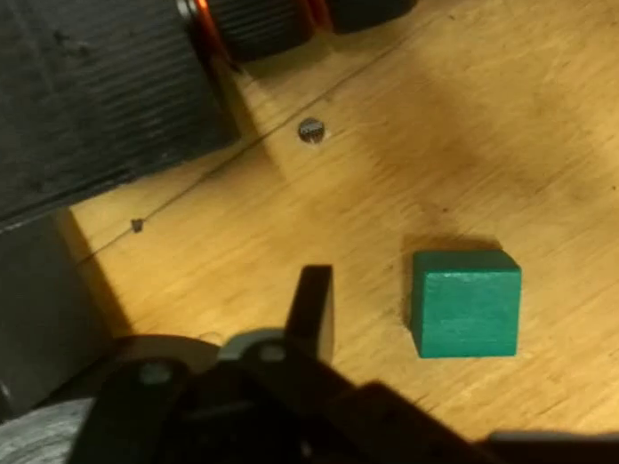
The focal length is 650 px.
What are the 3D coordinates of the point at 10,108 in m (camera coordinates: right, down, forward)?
(-0.080, -0.034, 0.187)

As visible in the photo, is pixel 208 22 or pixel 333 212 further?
pixel 333 212

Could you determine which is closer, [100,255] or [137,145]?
[137,145]

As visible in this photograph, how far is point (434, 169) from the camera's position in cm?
22.8

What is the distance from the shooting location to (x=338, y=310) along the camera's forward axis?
0.243m

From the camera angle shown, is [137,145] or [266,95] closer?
[137,145]

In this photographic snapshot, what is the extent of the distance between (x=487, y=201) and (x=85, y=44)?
13.9cm

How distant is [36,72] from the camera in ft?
0.603

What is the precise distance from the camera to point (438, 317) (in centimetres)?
21.7

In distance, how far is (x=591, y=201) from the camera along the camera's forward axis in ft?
0.751

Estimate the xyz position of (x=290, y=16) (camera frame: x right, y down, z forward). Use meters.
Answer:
(-0.005, -0.058, 0.174)

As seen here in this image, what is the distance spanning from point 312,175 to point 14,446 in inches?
4.82

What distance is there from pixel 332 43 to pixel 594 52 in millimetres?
92

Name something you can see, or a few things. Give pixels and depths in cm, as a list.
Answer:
- green block (469,306): 21.5 cm

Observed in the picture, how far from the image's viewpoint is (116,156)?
7.41 inches

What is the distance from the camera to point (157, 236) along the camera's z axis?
0.784ft

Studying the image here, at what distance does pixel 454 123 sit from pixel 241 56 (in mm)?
81

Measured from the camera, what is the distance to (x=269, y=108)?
0.226m
